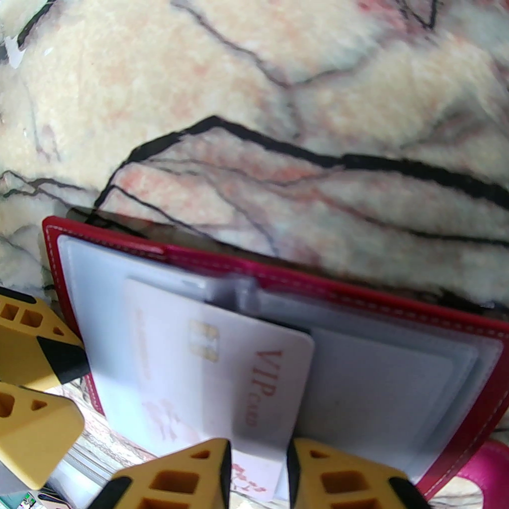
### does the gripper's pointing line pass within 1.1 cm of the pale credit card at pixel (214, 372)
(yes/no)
No.

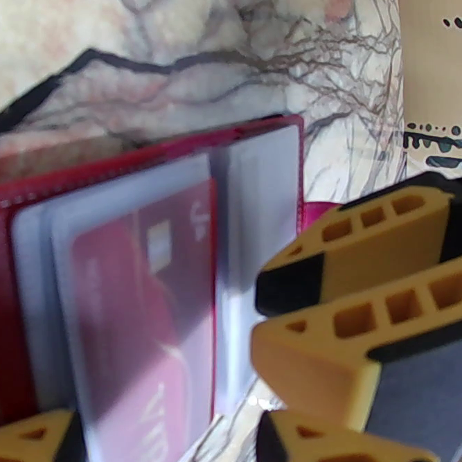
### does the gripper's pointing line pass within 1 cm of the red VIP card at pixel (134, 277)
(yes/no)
No.

